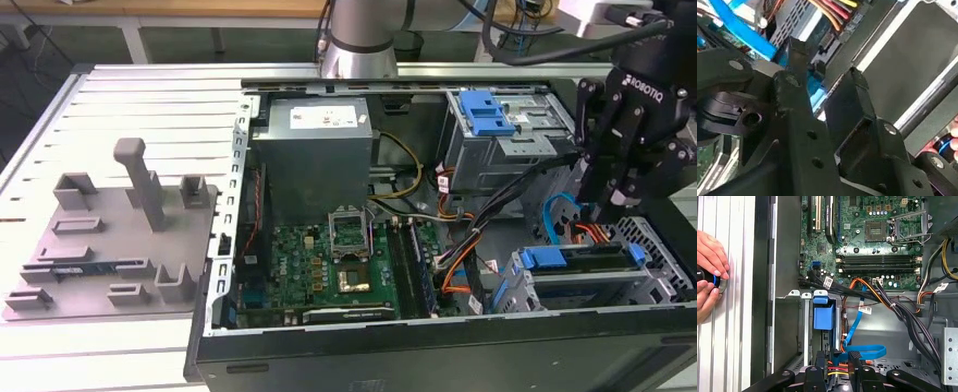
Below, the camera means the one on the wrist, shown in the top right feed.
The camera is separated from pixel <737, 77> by 4.2in.
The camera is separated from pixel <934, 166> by 4.7in.
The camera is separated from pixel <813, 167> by 3.1in.
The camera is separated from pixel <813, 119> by 3.8in.
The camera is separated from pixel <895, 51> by 10.8in.
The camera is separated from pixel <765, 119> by 4.4in.
